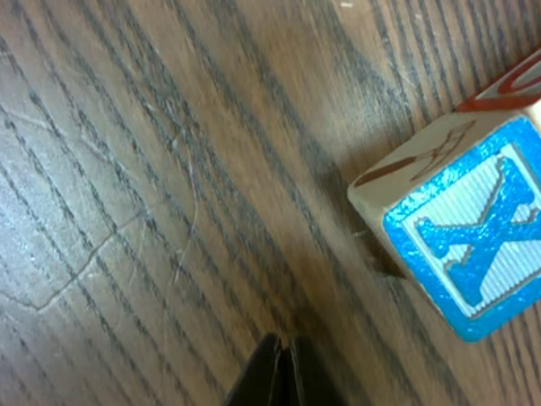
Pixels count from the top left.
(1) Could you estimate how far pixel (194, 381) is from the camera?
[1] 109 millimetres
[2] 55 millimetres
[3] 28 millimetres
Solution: 1
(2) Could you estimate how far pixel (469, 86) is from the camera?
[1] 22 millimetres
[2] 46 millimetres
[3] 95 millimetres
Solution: 3
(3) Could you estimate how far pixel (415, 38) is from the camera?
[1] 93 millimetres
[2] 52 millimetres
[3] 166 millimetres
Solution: 1
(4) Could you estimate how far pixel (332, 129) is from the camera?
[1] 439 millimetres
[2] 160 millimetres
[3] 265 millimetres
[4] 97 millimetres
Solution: 4
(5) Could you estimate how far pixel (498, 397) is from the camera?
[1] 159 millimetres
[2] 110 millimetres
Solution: 2
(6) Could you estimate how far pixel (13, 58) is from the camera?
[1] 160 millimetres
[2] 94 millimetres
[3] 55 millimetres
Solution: 2
